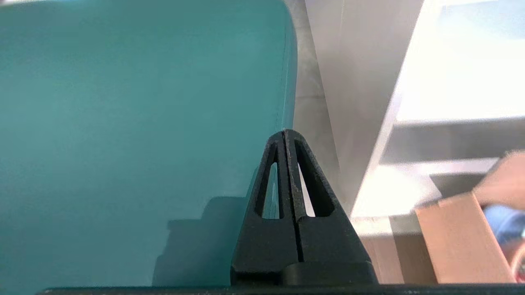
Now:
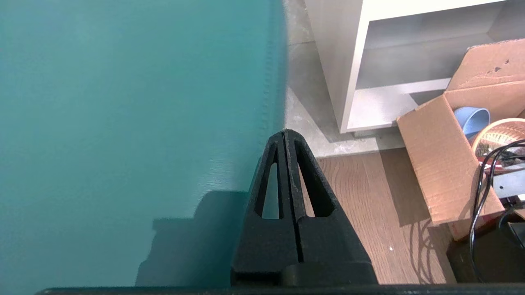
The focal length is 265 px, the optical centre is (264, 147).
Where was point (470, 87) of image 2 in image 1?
[506, 188]
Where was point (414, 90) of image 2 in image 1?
[435, 169]
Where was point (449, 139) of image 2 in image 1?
[480, 248]
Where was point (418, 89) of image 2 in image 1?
[440, 168]
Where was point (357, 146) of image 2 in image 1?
[368, 227]
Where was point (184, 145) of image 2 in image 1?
out of view
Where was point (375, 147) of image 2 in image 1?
[389, 229]
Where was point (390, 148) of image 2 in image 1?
[405, 232]
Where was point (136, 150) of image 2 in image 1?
out of view
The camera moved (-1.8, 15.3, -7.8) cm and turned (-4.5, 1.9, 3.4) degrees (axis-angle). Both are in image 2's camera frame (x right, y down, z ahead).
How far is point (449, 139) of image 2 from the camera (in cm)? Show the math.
In image 1: (480, 248)
Lens distortion: small
Without the rotation = (480, 248) rotated by (4.5, -1.9, -3.4) degrees = (466, 211)
Parallax in y = 211 - 139 = 72 px
Pixels from centre = 211 - 147 = 64 px
Depth = (focal length * move down - pixels from centre * move ahead) / parallax = (265 * 15.3 - 64 * (-7.8)) / 72 = (4054.5 - (-499.2)) / 72 = 4553.7 / 72 = 63.2 cm
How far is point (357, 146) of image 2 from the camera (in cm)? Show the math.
In image 1: (368, 227)
Lens distortion: small
Without the rotation = (368, 227) rotated by (4.5, -1.9, -3.4) degrees = (360, 198)
Parallax in y = 198 - 146 = 52 px
Pixels from centre = 198 - 147 = 51 px
Depth = (focal length * move down - pixels from centre * move ahead) / parallax = (265 * 15.3 - 51 * (-7.8)) / 52 = (4054.5 - (-397.8)) / 52 = 4452.3 / 52 = 85.6 cm
